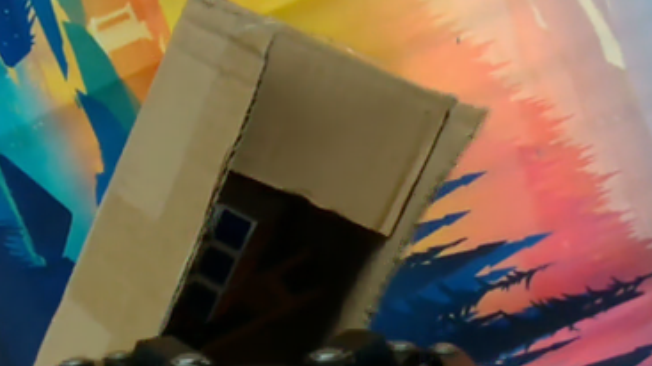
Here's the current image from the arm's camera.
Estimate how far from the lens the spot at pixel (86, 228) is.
Approx. 450 mm.
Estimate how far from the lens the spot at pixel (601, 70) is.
Approx. 441 mm.
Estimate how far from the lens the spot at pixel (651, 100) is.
Approx. 443 mm.
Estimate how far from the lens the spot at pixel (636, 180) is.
Approx. 449 mm.
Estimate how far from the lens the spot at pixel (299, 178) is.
Approx. 302 mm.
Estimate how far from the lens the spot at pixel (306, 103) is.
Approx. 299 mm.
